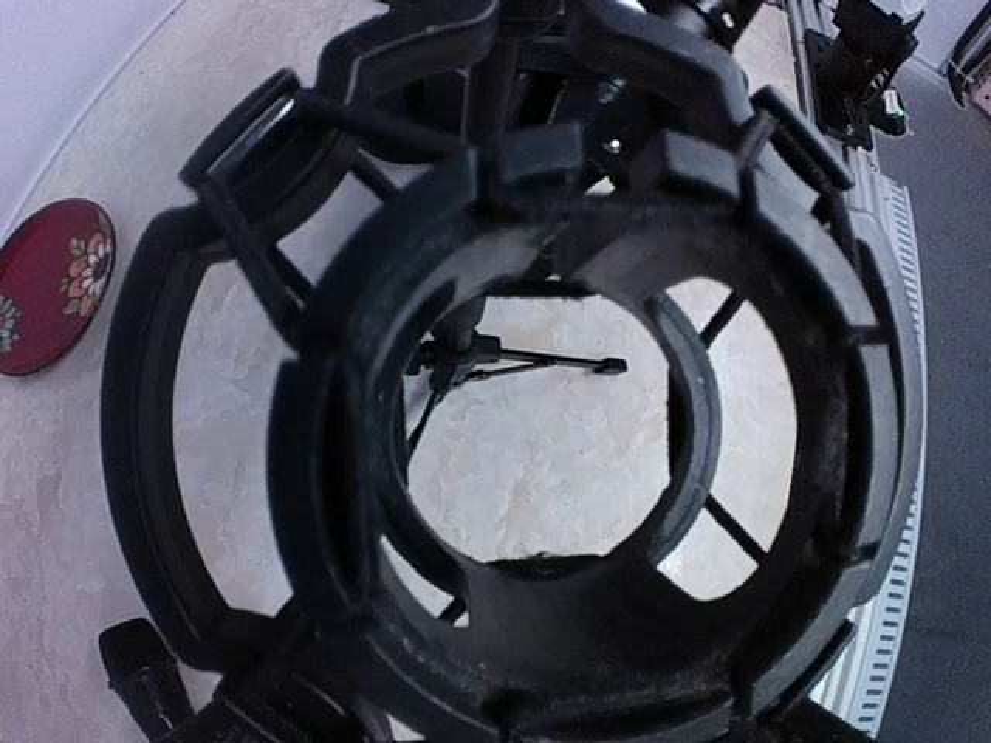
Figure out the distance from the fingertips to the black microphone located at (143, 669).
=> It measures 27.6 centimeters.
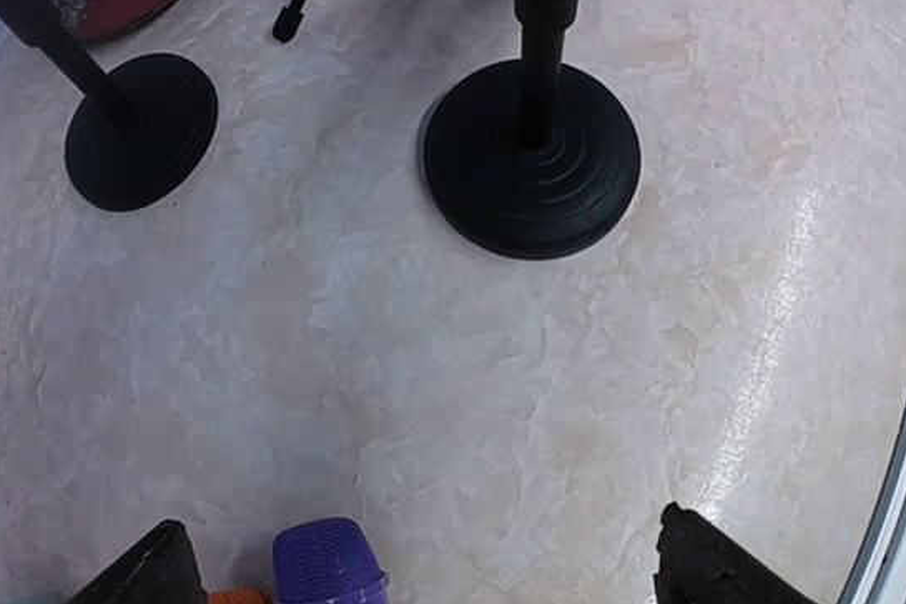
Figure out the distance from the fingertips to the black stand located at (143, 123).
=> It measures 31.5 centimeters.
